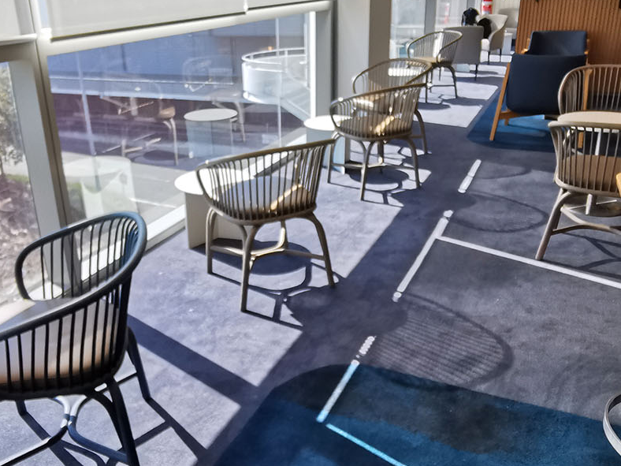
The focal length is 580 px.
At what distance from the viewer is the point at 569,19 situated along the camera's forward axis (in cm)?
604

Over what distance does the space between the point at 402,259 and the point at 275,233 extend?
78 cm

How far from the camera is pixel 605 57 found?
6145 millimetres

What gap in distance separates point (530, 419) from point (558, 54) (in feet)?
15.7

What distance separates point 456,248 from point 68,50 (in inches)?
88.0

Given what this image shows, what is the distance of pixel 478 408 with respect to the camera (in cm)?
212

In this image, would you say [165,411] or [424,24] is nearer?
[165,411]

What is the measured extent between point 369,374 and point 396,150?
3.20 meters

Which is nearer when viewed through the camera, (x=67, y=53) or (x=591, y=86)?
(x=67, y=53)

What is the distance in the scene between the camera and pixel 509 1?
11050mm

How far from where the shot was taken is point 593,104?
4.80 metres

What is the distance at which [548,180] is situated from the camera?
442cm

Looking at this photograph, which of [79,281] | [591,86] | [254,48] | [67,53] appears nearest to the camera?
[79,281]

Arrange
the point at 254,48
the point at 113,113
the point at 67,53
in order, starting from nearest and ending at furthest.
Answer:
1. the point at 67,53
2. the point at 113,113
3. the point at 254,48

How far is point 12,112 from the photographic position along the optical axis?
2381 mm

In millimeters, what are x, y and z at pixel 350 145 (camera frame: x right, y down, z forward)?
(303, -711, 4736)

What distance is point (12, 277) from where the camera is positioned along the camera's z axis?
2.61 meters

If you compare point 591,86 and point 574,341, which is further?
point 591,86

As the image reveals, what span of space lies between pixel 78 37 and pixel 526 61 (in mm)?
3758

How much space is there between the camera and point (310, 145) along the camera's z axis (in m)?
2.57

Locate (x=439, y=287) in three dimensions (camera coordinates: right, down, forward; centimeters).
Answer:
(61, 26, 292)

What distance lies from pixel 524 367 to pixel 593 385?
0.23 meters

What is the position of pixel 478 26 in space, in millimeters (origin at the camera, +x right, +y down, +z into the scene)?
(2082, -2606, 7482)
